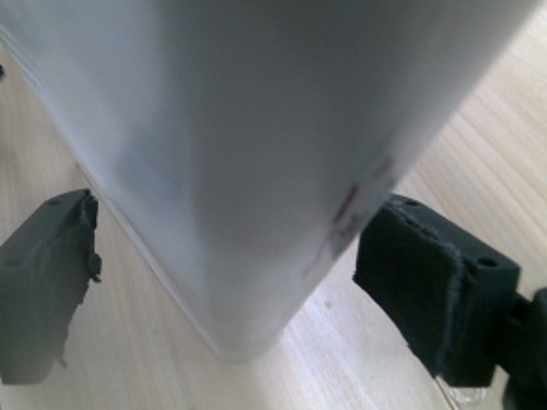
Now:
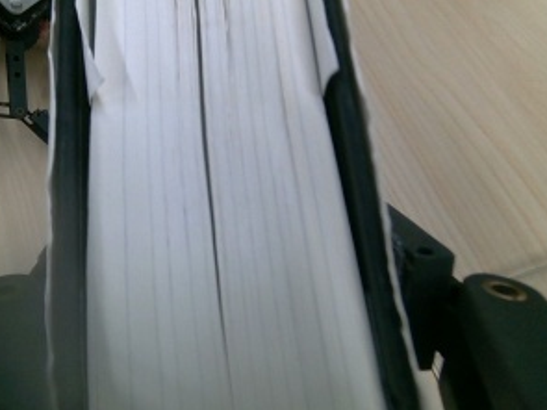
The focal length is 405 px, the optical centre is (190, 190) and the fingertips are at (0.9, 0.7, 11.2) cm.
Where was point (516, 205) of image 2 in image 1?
[533, 218]
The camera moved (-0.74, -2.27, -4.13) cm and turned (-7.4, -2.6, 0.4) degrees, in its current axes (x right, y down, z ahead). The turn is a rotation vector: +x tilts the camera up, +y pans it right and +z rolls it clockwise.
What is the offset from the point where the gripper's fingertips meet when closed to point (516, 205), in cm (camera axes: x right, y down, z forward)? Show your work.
Same point in image 1: (533, 218)
Lens distortion: small
With the camera's turn undone = (533, 218) rotated by (7.4, 2.6, -0.4) degrees = (566, 163)
Disparity in x = 566 − 516 = 50 px
Pixels from centre = 566 − 190 = 376 px
Depth = (focal length × move right − pixels from centre × move ahead) / disparity = (405 × (-0.74) − 376 × (-4.13)) / 50 = (-299.7 − (-1552.88)) / 50 = 1253.18 / 50 = 25.1 cm
Right of the camera ≈ 20.5 cm
Down from the camera ≈ 0.9 cm
From the fingertips = (right, down, depth) − fingertips = (20.5, 0.9, 25.1) − (0.9, 0.7, 11.2) = (19.6, 0.2, 13.9) cm
Would closing now pinch that exact spot? no
